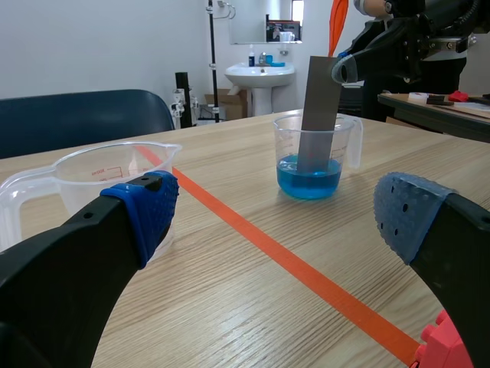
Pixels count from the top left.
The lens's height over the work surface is 16.6 cm.
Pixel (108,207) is 12.4 cm above the work surface.
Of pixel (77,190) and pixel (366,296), pixel (77,190) is higher.
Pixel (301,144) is 7.1 cm above the work surface.
